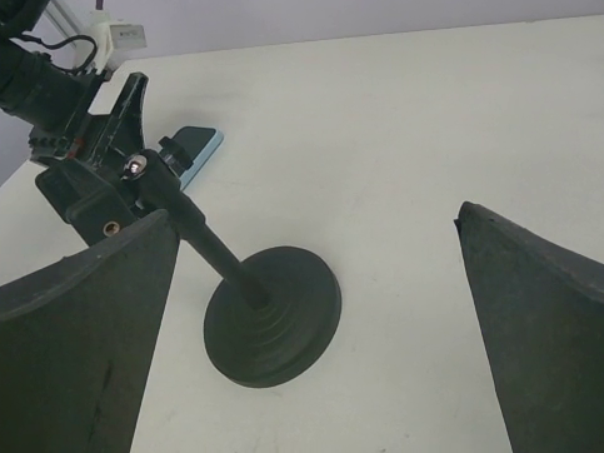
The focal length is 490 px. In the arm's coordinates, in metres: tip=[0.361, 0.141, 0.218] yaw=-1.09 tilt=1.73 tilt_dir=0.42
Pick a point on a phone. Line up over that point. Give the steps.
Phone: at (200, 142)
Going straight down, the gripper lands at: (454, 447)
Error right in the image ≈ -0.224 m
Error up in the image ≈ 0.348 m
Image right, in the arm's axes = (cos(yaw), sin(yaw)) = (cos(-1.09), sin(-1.09)) = (0.462, -0.887)
Image up, in the arm's axes = (-sin(yaw), cos(yaw)) = (0.887, 0.462)
Move = error right * image right + error up * image up = -0.224 * (0.462, -0.887) + 0.348 * (0.887, 0.462) = (0.205, 0.359) m
New position = tip + move = (0.361, 0.141) + (0.205, 0.359) = (0.566, 0.500) m
Distance to move = sqrt(0.205^2 + 0.359^2) = 0.413 m
Lined up to begin with (within 0.02 m)? 0.413 >= 0.02, so no
